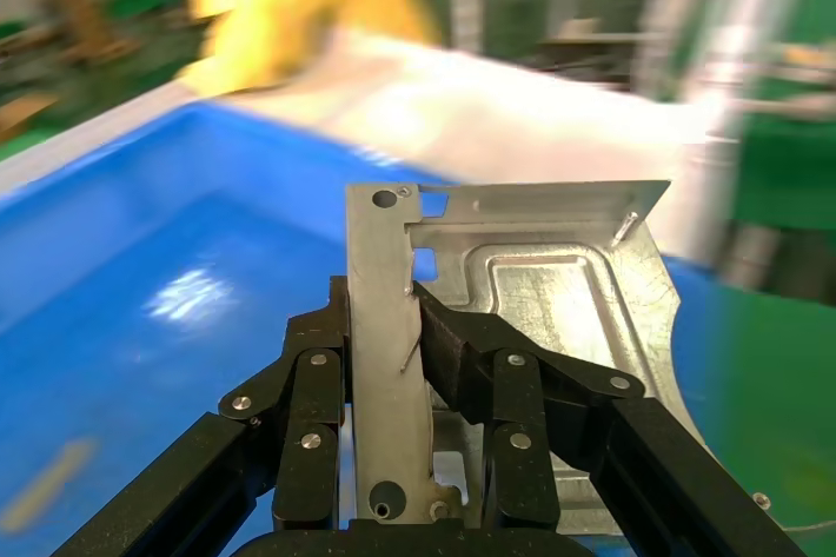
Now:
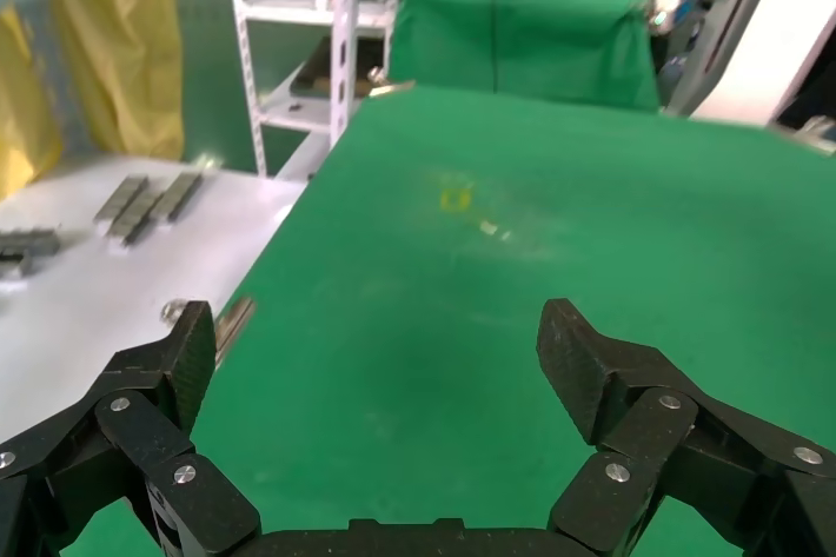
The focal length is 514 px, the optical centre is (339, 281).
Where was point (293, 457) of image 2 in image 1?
out of view
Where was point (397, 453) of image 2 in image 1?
out of view
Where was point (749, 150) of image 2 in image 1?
out of view
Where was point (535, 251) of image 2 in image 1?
out of view
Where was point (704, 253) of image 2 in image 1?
out of view
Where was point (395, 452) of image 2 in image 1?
out of view
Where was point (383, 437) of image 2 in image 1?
out of view
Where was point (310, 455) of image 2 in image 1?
out of view
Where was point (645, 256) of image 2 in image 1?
out of view
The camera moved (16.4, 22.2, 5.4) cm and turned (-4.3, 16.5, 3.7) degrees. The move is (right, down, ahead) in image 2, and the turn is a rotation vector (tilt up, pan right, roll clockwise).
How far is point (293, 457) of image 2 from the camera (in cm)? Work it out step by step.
In image 1: out of view, so can't triangulate
Estimated depth ≈ 31.9 cm
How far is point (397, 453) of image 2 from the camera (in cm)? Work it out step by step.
In image 1: out of view, so can't triangulate
Estimated depth ≈ 32.4 cm
